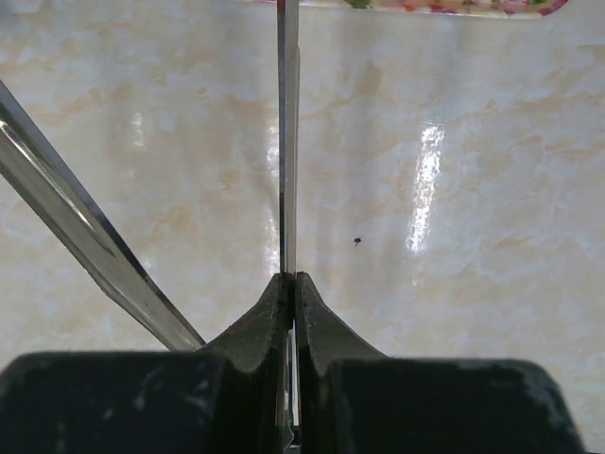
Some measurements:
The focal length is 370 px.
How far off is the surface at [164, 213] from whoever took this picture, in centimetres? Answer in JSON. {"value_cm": 26.7}
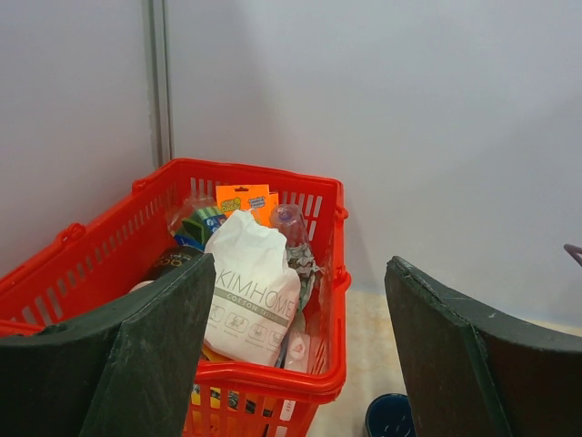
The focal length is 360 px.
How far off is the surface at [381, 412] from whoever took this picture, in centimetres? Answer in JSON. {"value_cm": 43.0}
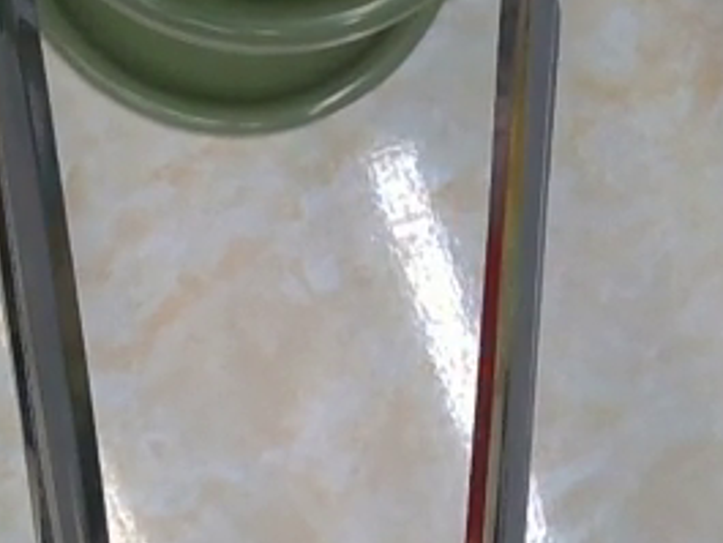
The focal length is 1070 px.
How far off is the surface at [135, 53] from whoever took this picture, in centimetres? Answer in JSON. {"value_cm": 39.2}
